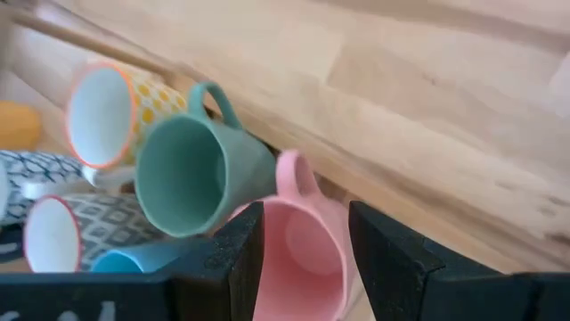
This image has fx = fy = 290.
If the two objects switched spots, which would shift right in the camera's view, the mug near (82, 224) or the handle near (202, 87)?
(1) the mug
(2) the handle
1
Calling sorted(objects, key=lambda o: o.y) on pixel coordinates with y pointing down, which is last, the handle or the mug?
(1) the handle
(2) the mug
2
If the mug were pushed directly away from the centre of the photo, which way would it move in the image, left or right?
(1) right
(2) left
2
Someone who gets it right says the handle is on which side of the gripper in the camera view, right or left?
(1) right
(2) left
2
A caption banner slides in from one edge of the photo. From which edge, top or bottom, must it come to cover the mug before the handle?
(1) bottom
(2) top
1
